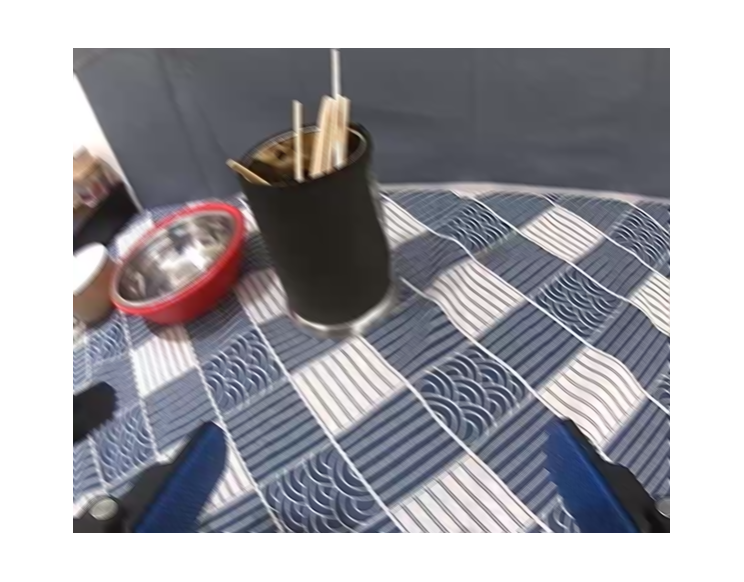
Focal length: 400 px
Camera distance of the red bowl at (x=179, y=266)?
Around 46.7 cm.
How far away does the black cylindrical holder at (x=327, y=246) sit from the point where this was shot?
I'd estimate 30.4 cm.
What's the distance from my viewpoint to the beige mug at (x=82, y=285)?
Roughly 40.4 cm.
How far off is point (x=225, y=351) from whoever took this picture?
Close to 37.9 cm.
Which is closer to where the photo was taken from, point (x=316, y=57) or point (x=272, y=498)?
Point (x=272, y=498) is the nearer one.
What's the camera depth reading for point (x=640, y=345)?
Point (x=640, y=345) sits about 30.3 cm away.
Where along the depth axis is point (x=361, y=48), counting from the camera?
39.0 cm from the camera.
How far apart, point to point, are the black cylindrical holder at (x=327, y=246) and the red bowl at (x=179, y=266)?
Close to 26.6 cm.
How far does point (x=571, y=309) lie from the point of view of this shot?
It's about 35.0 cm away.
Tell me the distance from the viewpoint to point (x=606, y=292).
Looks like 35.5 cm.
